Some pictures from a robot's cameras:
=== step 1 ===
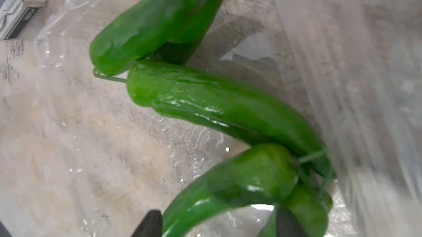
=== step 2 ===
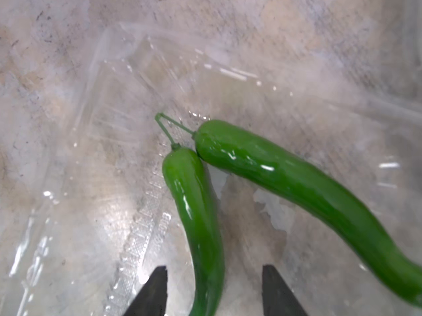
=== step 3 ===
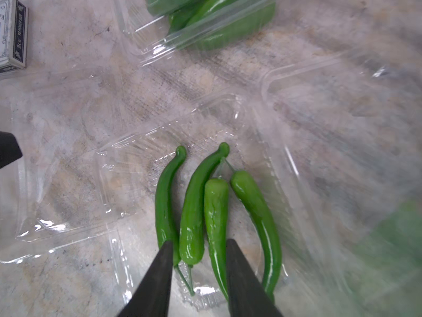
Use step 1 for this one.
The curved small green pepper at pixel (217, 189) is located 14 mm from the end effector's fingertips.
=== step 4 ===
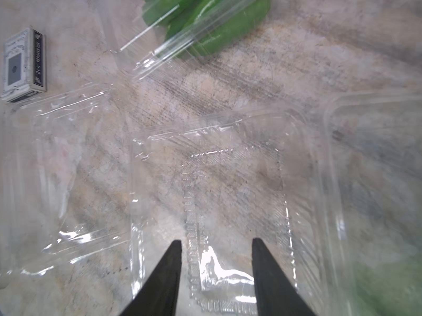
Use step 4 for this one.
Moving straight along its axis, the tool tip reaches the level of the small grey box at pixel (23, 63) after 216 mm.
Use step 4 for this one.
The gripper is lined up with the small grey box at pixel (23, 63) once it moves 280 mm left and 79 mm up.
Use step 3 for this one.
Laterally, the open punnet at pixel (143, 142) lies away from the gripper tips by 62 mm left.
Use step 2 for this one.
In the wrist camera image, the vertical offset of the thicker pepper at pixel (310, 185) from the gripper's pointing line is 40 mm up.
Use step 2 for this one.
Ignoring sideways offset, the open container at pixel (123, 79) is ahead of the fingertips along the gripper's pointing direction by 81 mm.
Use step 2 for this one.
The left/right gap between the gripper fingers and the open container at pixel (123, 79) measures 57 mm left.
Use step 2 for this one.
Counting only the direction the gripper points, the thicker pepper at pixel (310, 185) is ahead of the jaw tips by 10 mm.
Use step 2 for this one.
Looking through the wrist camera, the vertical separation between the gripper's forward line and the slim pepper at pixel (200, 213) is 25 mm up.
